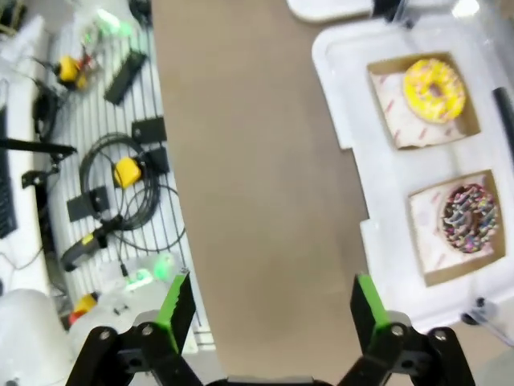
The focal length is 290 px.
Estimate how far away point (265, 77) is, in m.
0.42
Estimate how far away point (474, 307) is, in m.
0.30
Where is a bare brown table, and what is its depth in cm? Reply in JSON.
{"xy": [257, 160], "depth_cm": 42.0}
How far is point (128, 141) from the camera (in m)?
0.61
